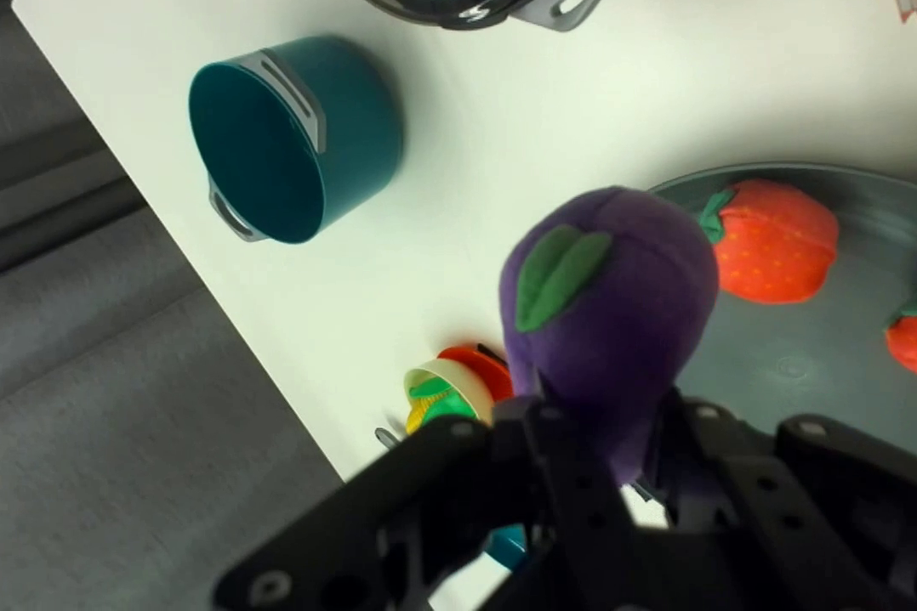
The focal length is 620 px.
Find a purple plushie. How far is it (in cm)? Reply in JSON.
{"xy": [609, 274], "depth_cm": 12.9}
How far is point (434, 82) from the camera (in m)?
0.370
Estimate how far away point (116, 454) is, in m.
1.032
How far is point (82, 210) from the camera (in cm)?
103.4
